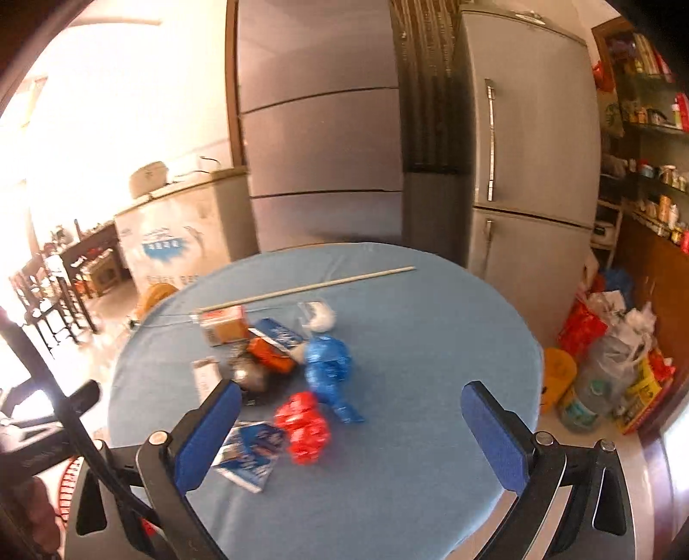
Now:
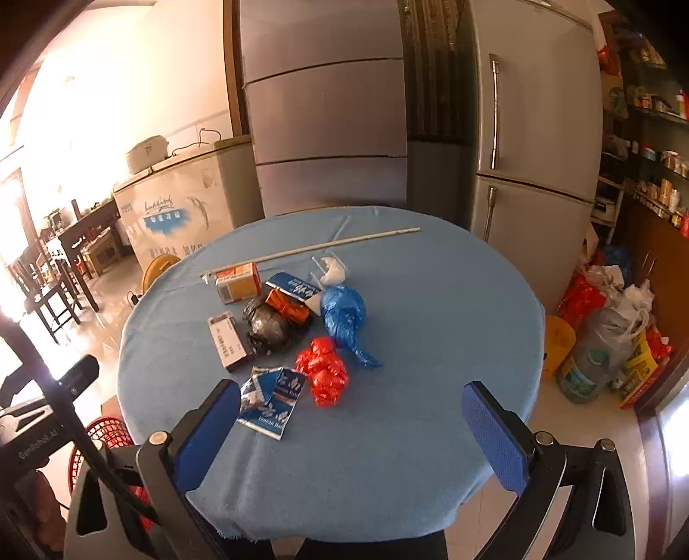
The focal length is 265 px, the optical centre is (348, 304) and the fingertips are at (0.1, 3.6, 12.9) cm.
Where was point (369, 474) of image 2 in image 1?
[348, 532]
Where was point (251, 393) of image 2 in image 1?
[231, 446]
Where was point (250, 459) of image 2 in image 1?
[230, 508]
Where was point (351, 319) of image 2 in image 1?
[334, 374]
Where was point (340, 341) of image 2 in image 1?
[322, 396]
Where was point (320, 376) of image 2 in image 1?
[299, 433]
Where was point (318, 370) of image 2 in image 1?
[298, 427]
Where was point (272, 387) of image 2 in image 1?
[252, 441]
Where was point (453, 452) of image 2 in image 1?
[437, 509]
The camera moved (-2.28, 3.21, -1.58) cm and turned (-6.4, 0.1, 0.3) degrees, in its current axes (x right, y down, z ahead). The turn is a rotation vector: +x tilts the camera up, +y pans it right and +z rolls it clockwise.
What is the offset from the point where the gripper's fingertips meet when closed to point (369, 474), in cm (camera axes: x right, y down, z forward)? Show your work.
In image 1: (348, 532)
Lens distortion: too large to triangulate
Estimated depth ≈ 24.5 cm
Right of the camera ≈ 2.3 cm
Down from the camera ≈ 18.5 cm
Offset = (right, down, depth) - fingertips = (2.3, 18.5, 24.5) - (0.1, 3.6, 12.9) = (2.2, 14.9, 11.6) cm
If I closed now, would that point be between the fingertips? no
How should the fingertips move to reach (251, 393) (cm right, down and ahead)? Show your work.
In image 1: (231, 446)
Lens distortion: too large to triangulate
Estimated depth ≈ 31.2 cm
Right of the camera ≈ -12.6 cm
Down from the camera ≈ 11.6 cm
Offset = (right, down, depth) - fingertips = (-12.6, 11.6, 31.2) - (0.1, 3.6, 12.9) = (-12.7, 8.0, 18.3) cm
If I closed now, would that point be between the fingertips? no
